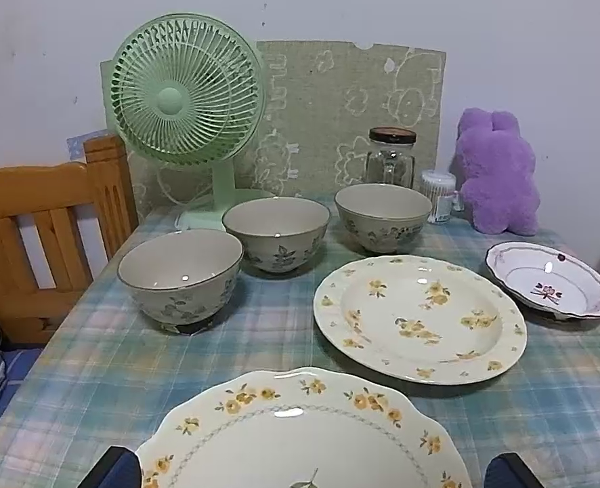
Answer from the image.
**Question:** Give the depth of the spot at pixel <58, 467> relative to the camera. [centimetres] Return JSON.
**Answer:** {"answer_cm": 24.7}

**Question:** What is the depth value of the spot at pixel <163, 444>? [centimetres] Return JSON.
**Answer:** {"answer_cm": 24.3}

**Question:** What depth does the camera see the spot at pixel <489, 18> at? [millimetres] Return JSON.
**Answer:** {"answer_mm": 599}

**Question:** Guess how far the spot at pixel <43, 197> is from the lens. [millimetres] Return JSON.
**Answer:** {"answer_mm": 724}

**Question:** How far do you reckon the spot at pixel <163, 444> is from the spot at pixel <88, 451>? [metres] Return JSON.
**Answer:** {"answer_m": 0.082}

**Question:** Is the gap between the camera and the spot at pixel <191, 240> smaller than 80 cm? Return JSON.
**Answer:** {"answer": true}

